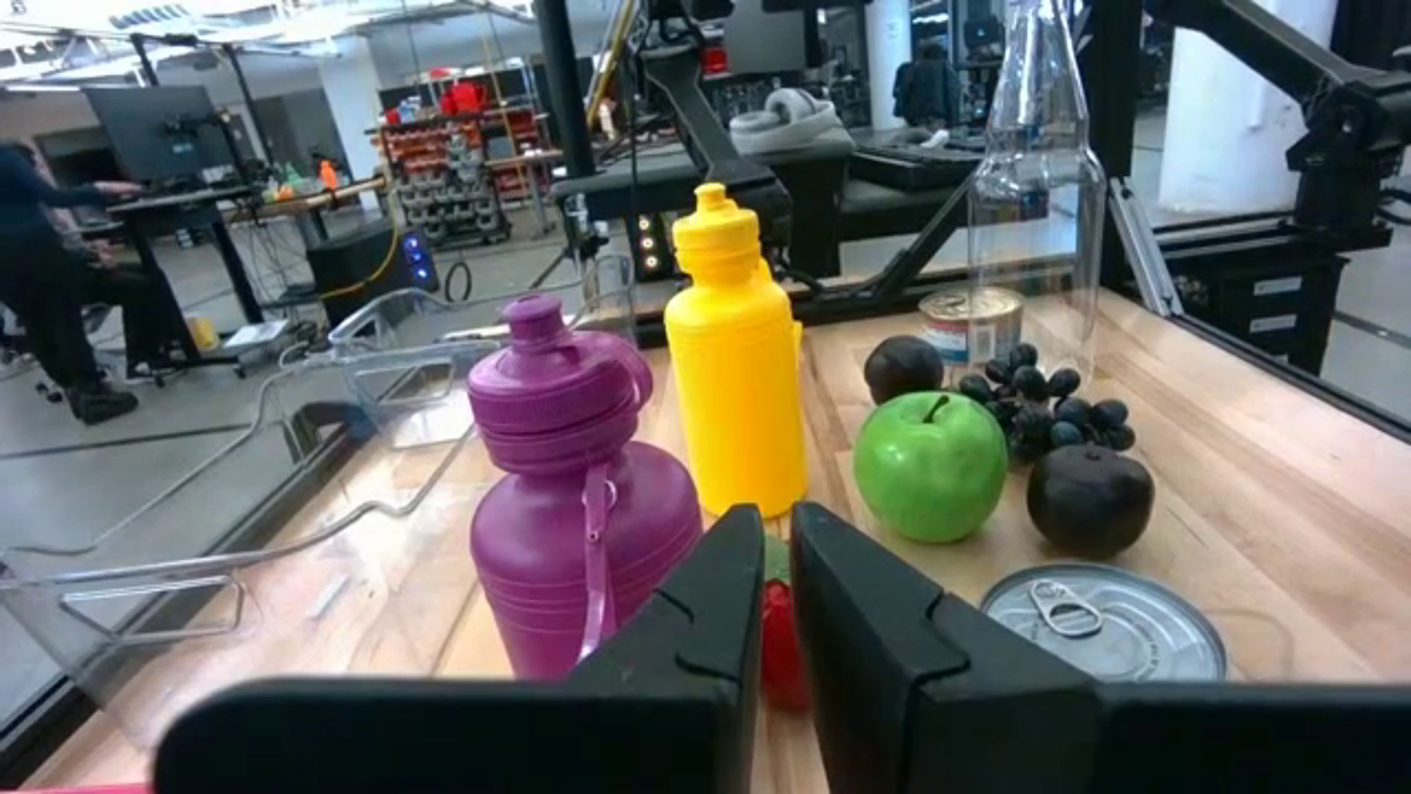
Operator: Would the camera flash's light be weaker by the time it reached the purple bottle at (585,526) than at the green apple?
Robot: no
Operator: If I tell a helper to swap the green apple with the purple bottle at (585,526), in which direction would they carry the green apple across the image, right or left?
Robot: left
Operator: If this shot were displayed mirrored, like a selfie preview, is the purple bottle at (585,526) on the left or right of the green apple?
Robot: right
